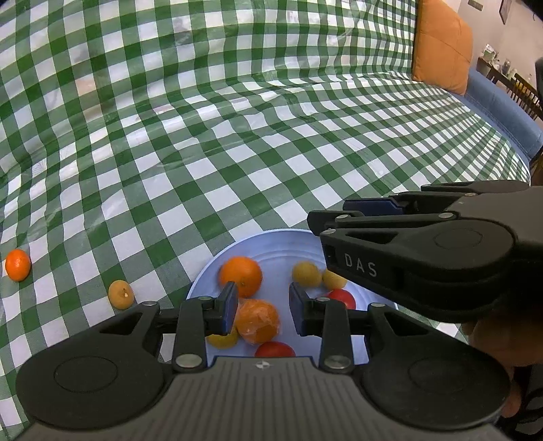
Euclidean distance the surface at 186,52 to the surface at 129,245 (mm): 353
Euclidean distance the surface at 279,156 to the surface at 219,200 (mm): 115
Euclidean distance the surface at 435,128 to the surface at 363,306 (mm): 556
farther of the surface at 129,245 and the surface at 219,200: surface at 219,200
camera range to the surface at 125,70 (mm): 319
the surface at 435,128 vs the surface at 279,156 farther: surface at 435,128
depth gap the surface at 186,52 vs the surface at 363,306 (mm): 127
